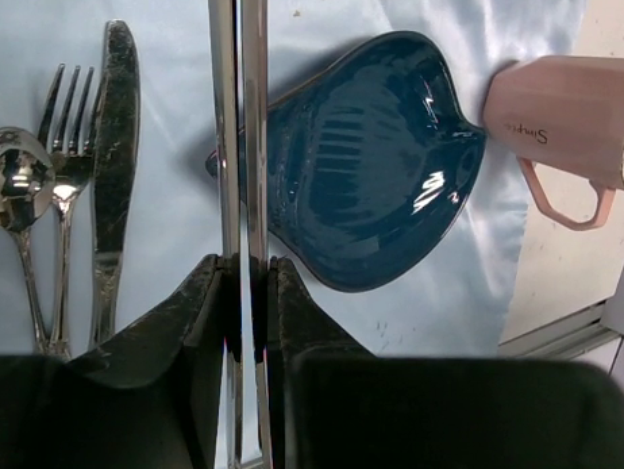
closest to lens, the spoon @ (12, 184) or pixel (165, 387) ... Pixel (165, 387)
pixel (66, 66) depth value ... 21.6 cm
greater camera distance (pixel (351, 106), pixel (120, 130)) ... Pixel (351, 106)
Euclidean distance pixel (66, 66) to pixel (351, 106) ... 15.4 cm
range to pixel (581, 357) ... 73.2 cm
